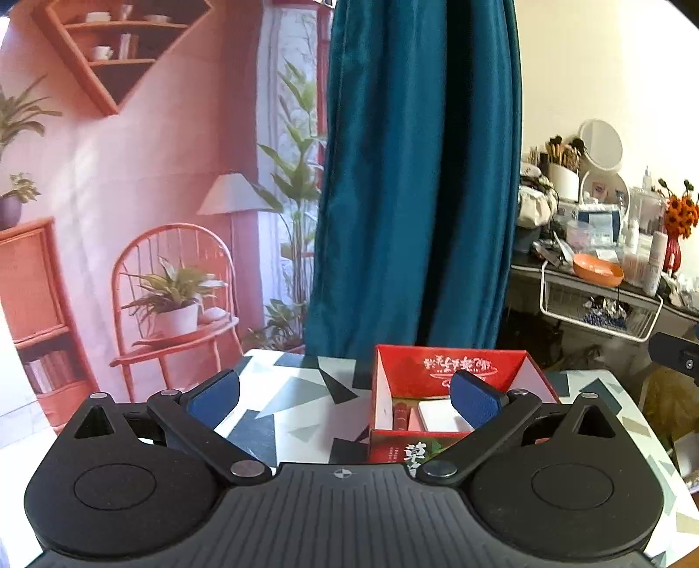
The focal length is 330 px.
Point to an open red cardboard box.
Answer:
[450,372]

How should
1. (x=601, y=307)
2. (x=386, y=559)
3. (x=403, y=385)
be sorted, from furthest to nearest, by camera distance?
(x=601, y=307) → (x=403, y=385) → (x=386, y=559)

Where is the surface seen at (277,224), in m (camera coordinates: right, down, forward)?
(-0.231, -0.246, 1.104)

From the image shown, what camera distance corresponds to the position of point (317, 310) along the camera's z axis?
0.72 meters

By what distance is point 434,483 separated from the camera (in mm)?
56

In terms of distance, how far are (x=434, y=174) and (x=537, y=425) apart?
0.56 meters

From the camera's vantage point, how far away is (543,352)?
3.254 feet

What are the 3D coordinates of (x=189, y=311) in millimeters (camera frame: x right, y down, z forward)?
(-471, 49, 925)

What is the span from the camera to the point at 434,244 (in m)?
0.67

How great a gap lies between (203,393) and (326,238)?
0.54 metres

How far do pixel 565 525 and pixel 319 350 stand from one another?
0.77m

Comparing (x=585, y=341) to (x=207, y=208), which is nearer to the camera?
(x=207, y=208)

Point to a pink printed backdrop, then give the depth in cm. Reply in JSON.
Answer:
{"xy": [131, 196], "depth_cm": 70.0}

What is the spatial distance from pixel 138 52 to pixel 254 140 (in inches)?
19.12

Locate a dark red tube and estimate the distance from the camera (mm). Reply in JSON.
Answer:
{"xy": [400, 415], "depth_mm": 551}

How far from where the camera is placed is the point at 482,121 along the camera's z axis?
52.8 cm

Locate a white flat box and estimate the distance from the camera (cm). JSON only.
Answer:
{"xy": [439, 415], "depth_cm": 53.4}

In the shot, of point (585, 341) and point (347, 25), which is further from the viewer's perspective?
point (585, 341)

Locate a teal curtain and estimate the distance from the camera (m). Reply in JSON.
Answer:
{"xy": [415, 174], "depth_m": 0.555}

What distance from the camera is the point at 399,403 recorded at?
1.931 ft

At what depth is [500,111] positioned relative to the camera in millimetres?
514

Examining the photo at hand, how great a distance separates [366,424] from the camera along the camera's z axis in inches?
22.37
